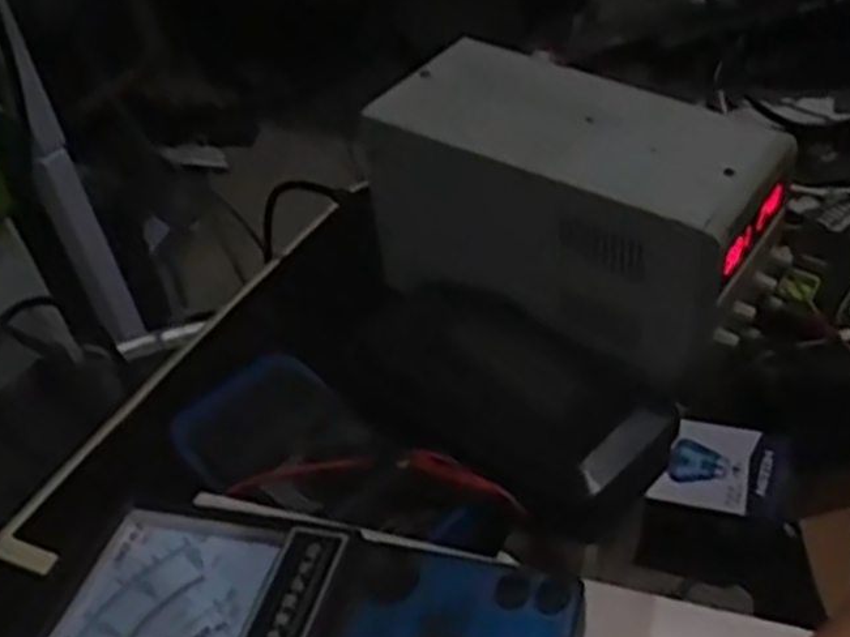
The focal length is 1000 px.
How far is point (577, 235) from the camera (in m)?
0.621
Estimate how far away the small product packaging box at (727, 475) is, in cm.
89.5
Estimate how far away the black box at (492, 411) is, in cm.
64.7
